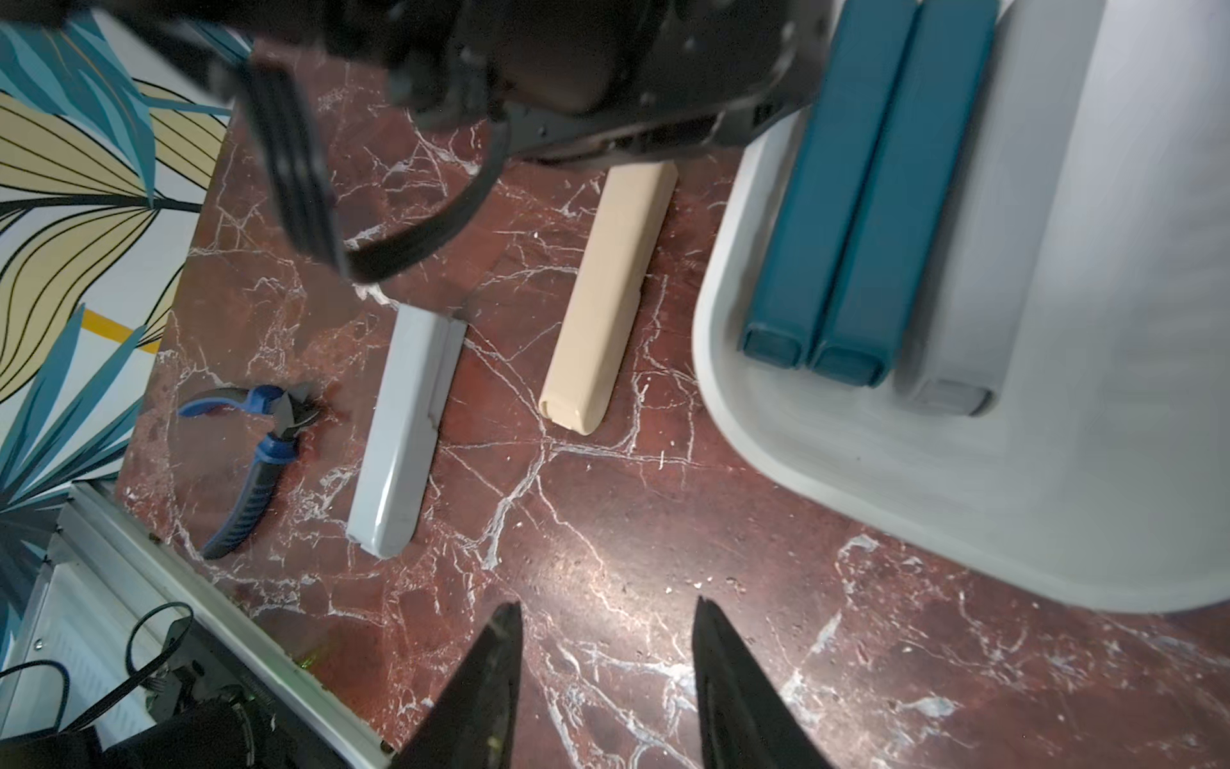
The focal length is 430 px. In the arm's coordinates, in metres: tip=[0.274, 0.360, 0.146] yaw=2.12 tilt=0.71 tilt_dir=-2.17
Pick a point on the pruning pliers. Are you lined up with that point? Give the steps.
Pruning pliers: pixel (266, 398)
Spot straight below the gripper: (694, 532)
Error right in the picture ≈ -0.301 m
Error up in the picture ≈ 0.073 m
Picture right, in the arm's axes = (cos(yaw), sin(yaw)) = (cos(2.12), sin(2.12)) = (-0.522, 0.853)
Picture up, in the arm's axes = (-sin(yaw), cos(yaw)) = (-0.853, -0.522)
Move = error right × picture right + error up × picture up = -0.301 × (-0.522, 0.853) + 0.073 × (-0.853, -0.522) = (0.095, -0.295) m
Target = tip + move = (0.274, 0.360) + (0.095, -0.295) = (0.369, 0.065) m
Length of the move = √(0.095² + (-0.295)²) = 0.310 m
Lined up (within 0.02 m)? 0.310 ≥ 0.02, so no
